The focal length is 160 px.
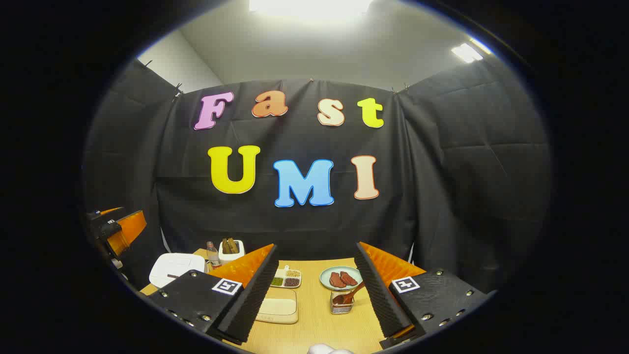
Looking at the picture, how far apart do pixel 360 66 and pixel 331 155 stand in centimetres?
130.9

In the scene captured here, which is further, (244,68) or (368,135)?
(244,68)

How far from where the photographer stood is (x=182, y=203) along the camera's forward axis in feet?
2.481

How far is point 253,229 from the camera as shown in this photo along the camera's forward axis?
2.814ft

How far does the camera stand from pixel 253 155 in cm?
87.2

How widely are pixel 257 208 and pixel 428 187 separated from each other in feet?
3.526

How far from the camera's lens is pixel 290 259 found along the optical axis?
87.7 centimetres

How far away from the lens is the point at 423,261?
0.710 meters

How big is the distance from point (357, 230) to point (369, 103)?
1.049 metres

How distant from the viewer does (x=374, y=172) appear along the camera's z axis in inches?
38.91

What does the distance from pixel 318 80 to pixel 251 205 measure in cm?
112.7

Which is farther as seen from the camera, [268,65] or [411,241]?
[268,65]

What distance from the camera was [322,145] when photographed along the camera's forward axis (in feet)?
3.143

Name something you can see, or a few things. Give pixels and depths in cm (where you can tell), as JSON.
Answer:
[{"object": "chopstick holder", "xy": [342, 307]}, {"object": "pale green plate", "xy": [325, 280], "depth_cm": 59.0}]

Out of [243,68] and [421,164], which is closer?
[421,164]

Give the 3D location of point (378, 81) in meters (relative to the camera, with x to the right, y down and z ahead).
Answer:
(0.629, -1.128, 1.214)

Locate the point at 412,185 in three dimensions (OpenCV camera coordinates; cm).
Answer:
(66.8, 3.9, 95.1)

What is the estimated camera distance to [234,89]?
870mm
